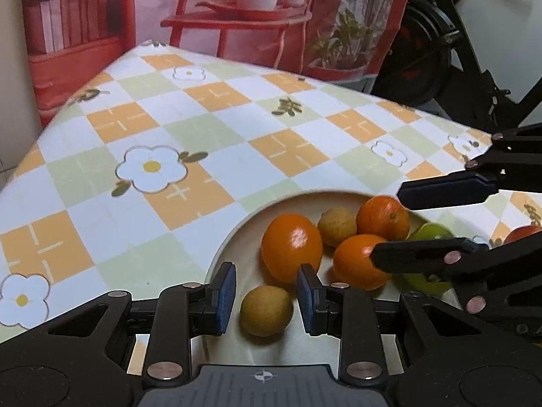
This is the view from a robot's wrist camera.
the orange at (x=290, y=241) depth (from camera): 7.4 inches
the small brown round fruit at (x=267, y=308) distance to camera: 6.4 inches
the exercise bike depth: 49.2 inches
